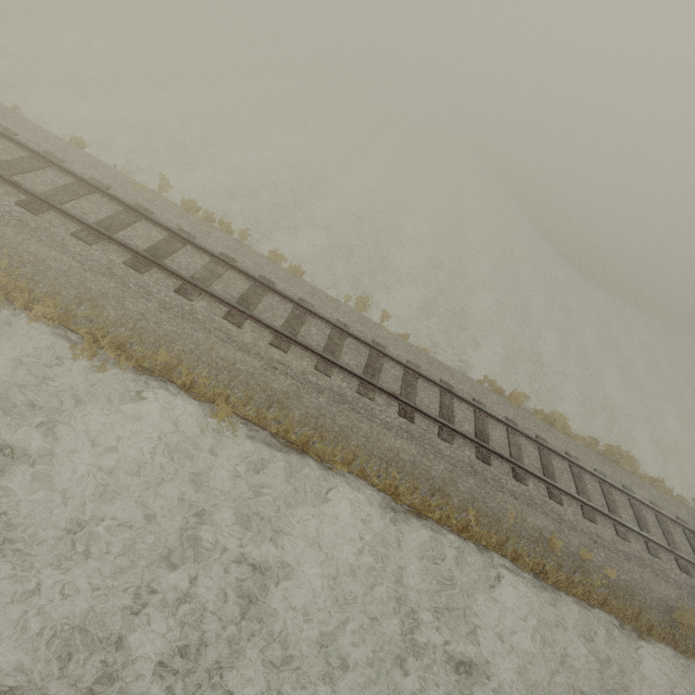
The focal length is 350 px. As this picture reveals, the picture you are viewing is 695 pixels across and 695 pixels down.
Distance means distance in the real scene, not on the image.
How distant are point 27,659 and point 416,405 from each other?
9.09 meters

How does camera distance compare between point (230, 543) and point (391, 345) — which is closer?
point (230, 543)

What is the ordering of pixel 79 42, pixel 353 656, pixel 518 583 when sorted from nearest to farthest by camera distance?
pixel 353 656
pixel 518 583
pixel 79 42

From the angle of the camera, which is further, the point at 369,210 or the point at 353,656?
the point at 369,210

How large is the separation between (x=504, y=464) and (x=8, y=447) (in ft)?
40.4

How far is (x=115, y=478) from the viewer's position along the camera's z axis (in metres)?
6.92

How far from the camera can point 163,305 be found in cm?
895

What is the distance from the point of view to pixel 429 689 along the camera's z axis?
7.08m

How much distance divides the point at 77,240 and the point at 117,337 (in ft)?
9.59

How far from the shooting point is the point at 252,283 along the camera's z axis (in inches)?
424

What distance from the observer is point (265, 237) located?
1450 centimetres

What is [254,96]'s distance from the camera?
1011 inches

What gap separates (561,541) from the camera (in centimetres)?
1034

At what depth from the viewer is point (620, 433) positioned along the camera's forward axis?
1806 centimetres

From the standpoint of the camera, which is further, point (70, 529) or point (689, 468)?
point (689, 468)

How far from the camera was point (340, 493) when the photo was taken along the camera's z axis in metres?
8.88

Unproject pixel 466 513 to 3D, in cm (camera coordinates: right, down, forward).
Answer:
(328, 457, 959)

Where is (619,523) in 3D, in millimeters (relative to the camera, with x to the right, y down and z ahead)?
(9149, 5935, 11688)

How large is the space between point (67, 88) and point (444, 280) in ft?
65.5

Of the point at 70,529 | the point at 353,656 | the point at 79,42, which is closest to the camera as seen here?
the point at 70,529
